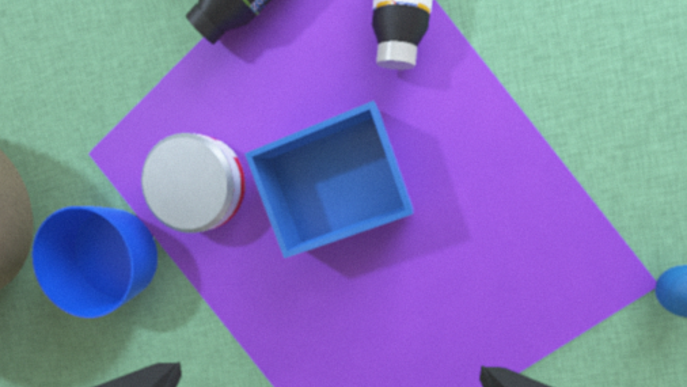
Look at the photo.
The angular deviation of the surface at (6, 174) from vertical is 18°.
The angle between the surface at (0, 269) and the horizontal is 73°.
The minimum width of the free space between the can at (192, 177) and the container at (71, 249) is 0.027 meters.
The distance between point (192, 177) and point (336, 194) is 0.123 meters.
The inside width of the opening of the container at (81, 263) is 0.097 meters.
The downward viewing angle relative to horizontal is 81°.
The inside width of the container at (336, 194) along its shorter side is 0.079 meters.
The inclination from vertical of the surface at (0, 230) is 16°.
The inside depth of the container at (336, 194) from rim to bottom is 0.044 meters.
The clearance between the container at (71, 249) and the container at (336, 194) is 0.128 meters.
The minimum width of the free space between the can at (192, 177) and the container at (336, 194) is 0.022 meters.
